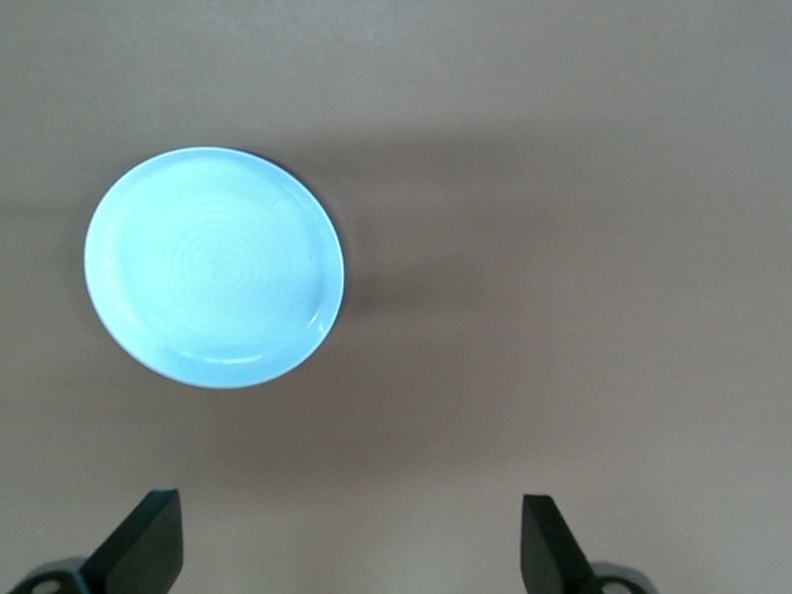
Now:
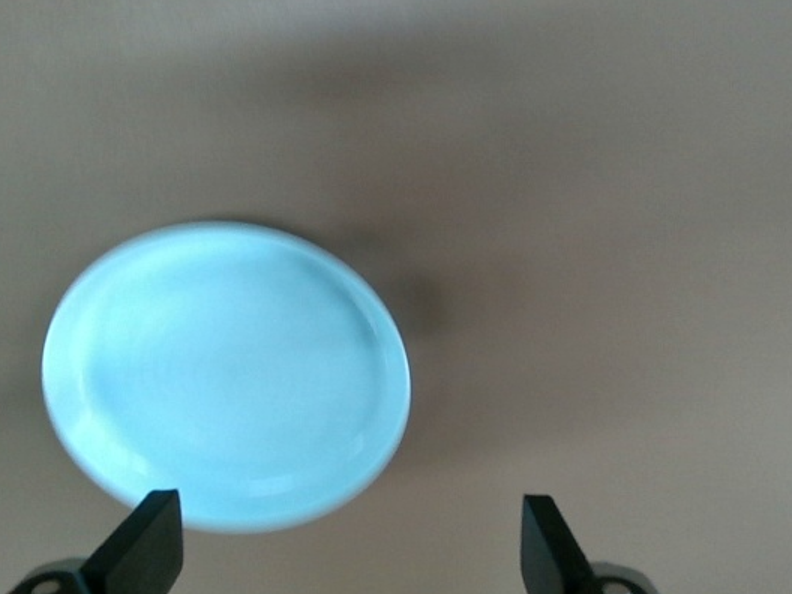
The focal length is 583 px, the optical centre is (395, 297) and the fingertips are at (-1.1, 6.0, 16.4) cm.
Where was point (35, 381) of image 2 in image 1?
[78, 248]
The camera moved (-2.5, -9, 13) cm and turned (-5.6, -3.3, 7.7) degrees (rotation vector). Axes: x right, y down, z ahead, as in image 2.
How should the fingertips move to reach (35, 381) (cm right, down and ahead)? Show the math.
Same point in image 1: (78, 248)
Lens distortion: small
Corrected for the turn = (78, 248) rotated by (5.6, 3.3, -7.7) degrees = (110, 233)
Disparity in y = 233 − 381 = -148 px
Pixels from centre = 233 − 297 = -64 px
Depth = (focal length × move down − pixels from centre × move ahead) ÷ disparity = (583 × (-9) − (-64) × 13) ÷ (-148) = (-5247 − (-832)) ÷ (-148) = -4415 ÷ (-148) = 29.8 cm
Right of the camera ≈ -18.6 cm
Down from the camera ≈ 4.4 cm
Offset = (right, down, depth) − fingertips = (-18.6, 4.4, 29.8) − (-1.1, 6.0, 16.4) = (-17.5, -1.6, 13.4) cm
Would the fingertips close on that exact spot? no
